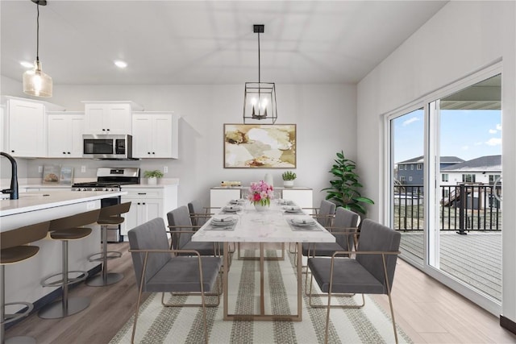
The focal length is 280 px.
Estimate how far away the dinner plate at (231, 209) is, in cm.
296.4
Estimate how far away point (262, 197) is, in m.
2.811
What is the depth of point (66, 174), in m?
5.254
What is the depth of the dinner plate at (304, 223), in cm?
219.3
